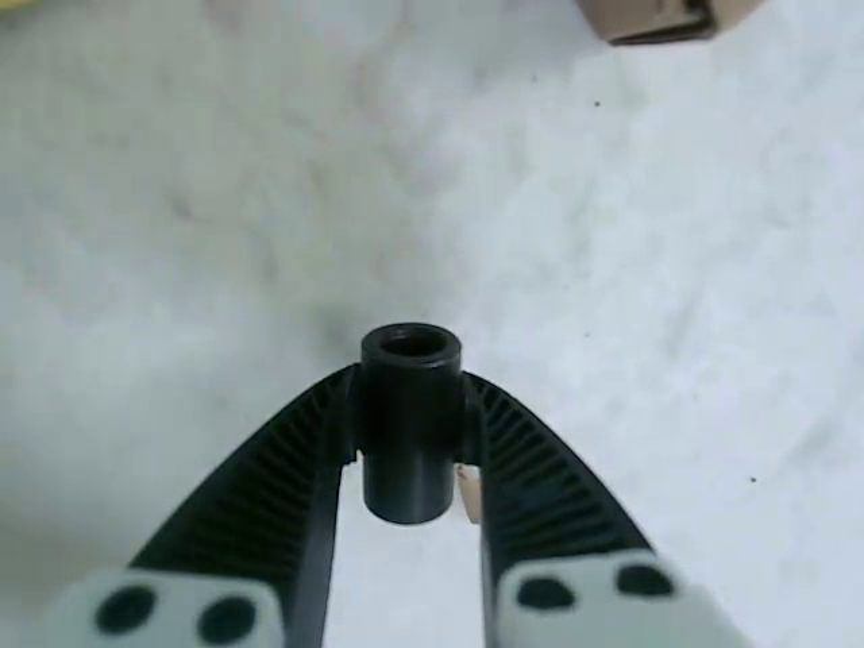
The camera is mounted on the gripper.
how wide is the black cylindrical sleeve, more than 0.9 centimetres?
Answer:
Yes.
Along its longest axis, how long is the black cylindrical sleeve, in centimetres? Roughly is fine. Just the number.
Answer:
4
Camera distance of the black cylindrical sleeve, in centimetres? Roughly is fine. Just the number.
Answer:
12
